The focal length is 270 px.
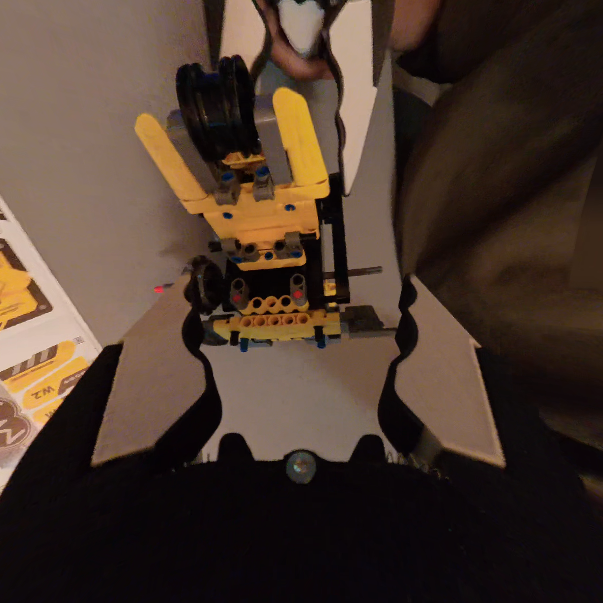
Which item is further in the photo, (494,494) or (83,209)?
(83,209)

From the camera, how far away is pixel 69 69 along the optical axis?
0.592 ft

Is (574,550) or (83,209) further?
(83,209)

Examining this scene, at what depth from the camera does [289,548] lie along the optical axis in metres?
0.042

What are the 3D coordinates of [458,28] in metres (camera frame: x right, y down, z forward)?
(0.174, -0.300, 0.287)

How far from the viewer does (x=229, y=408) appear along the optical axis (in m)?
0.250

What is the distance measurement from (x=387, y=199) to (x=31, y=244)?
35.4cm

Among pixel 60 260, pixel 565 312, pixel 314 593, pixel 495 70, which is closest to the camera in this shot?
pixel 314 593

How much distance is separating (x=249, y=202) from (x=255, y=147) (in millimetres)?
24

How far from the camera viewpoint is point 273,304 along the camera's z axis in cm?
14.9

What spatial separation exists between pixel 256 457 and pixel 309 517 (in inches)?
10.04

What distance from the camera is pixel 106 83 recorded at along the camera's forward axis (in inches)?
7.52

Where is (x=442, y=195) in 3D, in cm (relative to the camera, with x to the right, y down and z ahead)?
(16.6, -12.4, 30.8)

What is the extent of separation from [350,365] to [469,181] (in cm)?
24.7

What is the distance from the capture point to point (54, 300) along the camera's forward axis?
181 millimetres

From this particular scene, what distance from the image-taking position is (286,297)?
147 mm

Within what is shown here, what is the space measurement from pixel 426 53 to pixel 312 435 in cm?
48.9

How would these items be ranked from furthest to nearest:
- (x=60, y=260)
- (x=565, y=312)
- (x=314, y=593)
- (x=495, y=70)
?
1. (x=495, y=70)
2. (x=565, y=312)
3. (x=60, y=260)
4. (x=314, y=593)

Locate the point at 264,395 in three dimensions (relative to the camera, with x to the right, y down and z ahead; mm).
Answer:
(-36, 94, 268)

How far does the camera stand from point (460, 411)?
66 mm

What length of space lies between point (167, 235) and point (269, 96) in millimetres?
161

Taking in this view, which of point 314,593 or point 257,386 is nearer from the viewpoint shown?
point 314,593

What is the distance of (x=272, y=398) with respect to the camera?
273 millimetres
